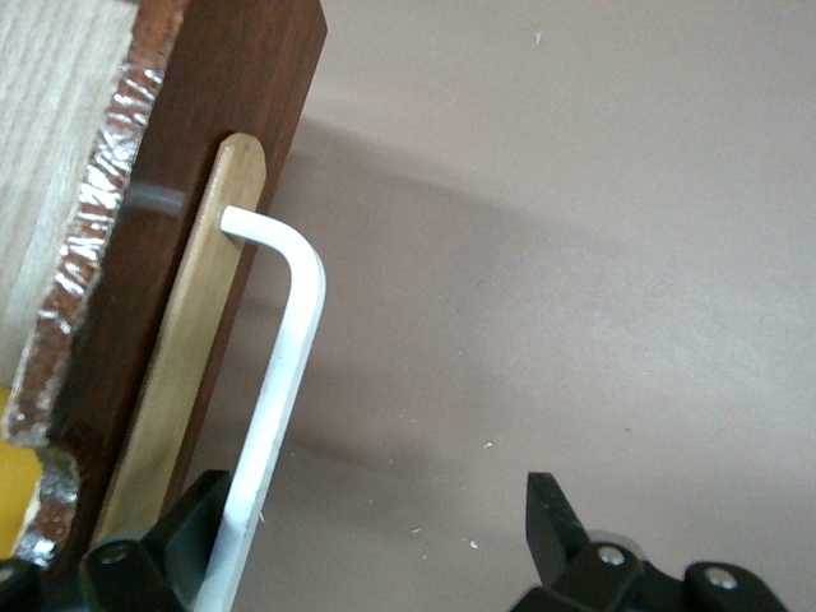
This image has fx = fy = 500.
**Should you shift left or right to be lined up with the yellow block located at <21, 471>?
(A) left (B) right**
(A)

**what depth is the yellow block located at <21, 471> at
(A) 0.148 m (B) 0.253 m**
(A)

